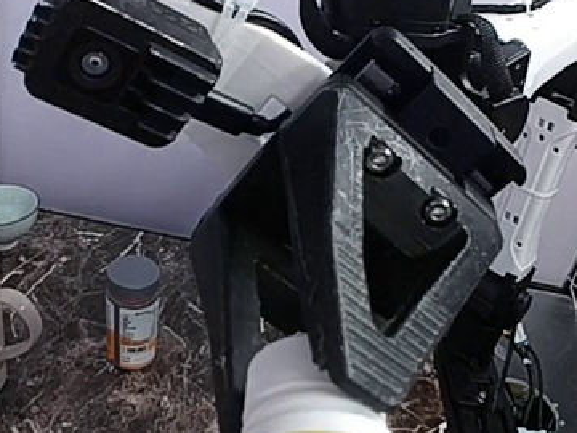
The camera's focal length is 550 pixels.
Query: Report the depth value at point 71,52. In mm, please.
Result: 134
Query: Determine the distance from point 515,396 to point 278,414. In mm, please.
Result: 601
Query: What depth would a depth sensor at the camera report for point 4,424? In mm, please.
Result: 434
